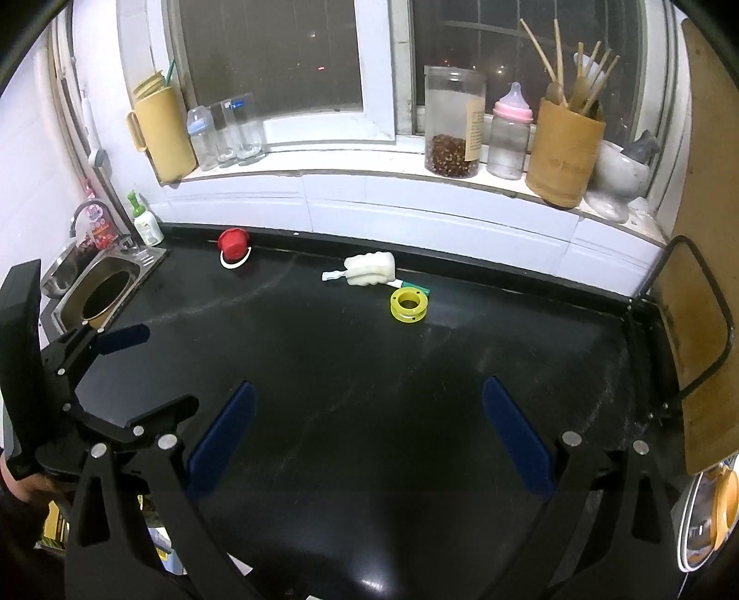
Input: Is the point at (146, 393) nearer than 30 inches to the camera or not?
Output: yes
Input: Estimate the true distance between the point at (401, 111) and the point at (265, 149). Roughly is fine.
Output: 11 inches
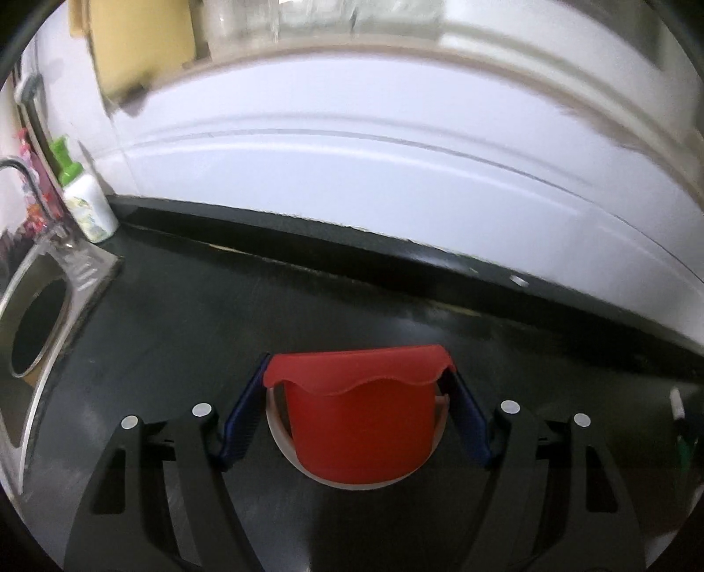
Input: Is the point at (377, 62) nearer than 2 inches to the camera or not?
Output: no
Input: Estimate the true distance between the point at (236, 210) and the point at (443, 276). Roughly is fine.
Output: 7 inches
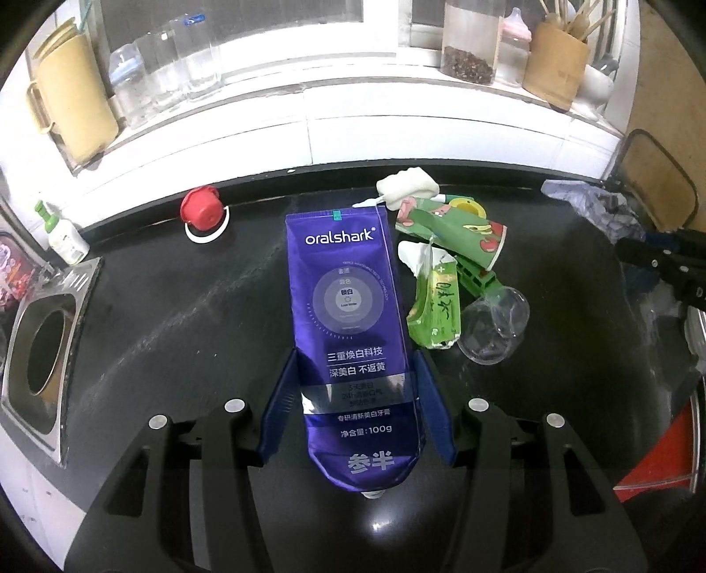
Input: Is the point at (145, 254) nearer than 30 inches to the camera or not?
Output: yes
Input: Estimate the true distance between the point at (411, 288) and the point at (446, 362). Roughly is fine.
Output: 4 inches
